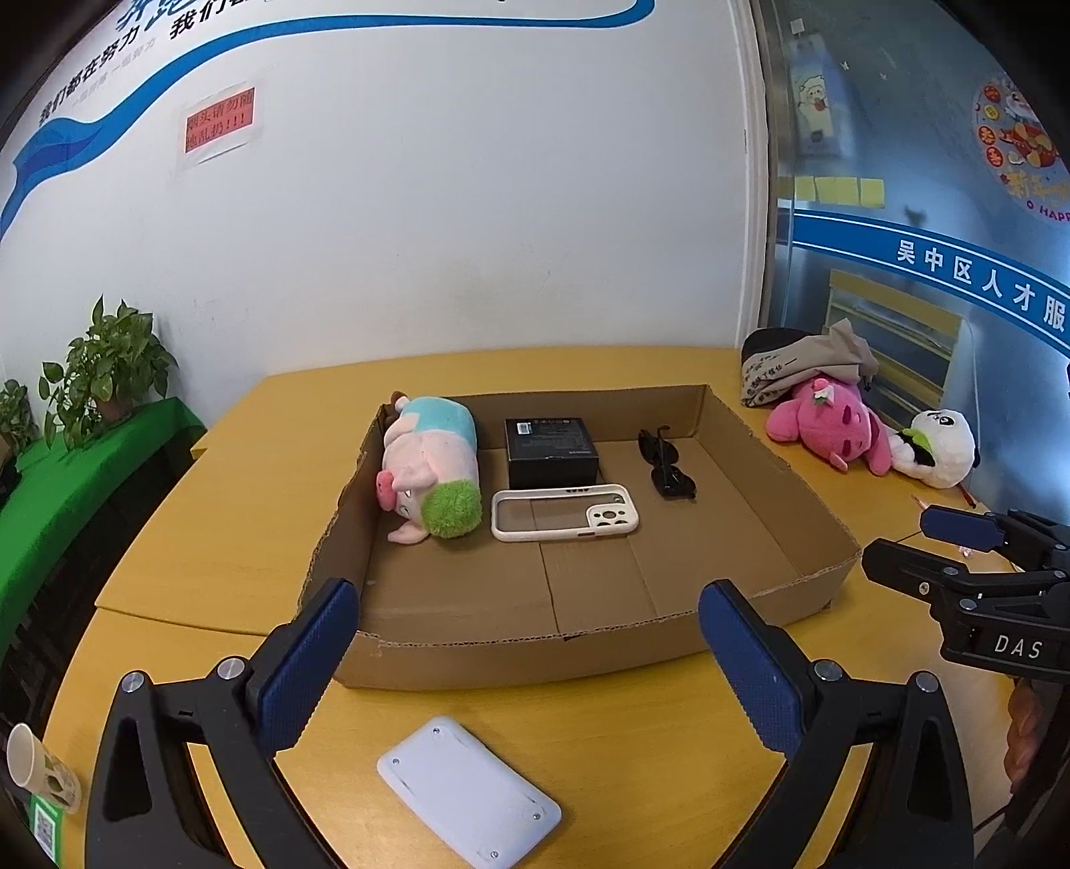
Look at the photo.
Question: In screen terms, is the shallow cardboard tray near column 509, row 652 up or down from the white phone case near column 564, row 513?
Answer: Down

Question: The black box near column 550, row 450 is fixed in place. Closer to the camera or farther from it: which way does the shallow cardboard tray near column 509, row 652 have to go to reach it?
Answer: Farther

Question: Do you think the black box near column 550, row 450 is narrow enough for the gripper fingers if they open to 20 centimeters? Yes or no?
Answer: Yes

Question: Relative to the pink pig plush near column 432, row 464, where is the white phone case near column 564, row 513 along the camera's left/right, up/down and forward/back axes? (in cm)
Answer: 12.8 centimeters right / 5.3 centimeters down / 6.6 centimeters forward

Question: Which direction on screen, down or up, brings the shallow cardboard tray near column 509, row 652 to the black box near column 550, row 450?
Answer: Up

